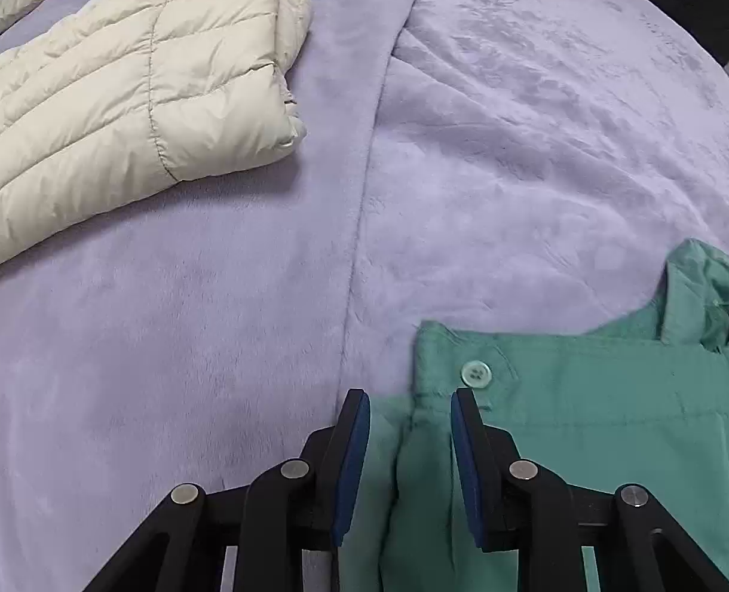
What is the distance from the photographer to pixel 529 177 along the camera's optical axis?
9.47 inches

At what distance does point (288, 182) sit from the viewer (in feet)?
0.682

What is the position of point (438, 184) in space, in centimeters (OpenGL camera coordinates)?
(4.9, 7.6, -23.7)

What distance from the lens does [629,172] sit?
24.4cm

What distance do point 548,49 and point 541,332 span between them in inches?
14.69

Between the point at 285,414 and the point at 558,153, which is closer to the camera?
the point at 285,414

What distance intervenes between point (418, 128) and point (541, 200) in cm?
10.5

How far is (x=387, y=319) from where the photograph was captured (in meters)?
0.200

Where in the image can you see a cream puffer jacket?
(106, 100)

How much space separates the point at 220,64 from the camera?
0.146 meters

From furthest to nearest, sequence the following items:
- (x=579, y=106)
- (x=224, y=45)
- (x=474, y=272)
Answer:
(x=579, y=106)
(x=474, y=272)
(x=224, y=45)

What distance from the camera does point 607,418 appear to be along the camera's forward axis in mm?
169

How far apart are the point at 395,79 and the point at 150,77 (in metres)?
0.194

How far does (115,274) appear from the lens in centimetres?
16.7

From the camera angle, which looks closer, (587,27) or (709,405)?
(709,405)

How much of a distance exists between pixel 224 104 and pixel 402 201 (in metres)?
0.126

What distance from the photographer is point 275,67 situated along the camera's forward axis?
15.8cm

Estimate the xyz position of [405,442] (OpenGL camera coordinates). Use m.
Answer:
(0.018, -0.070, -0.165)
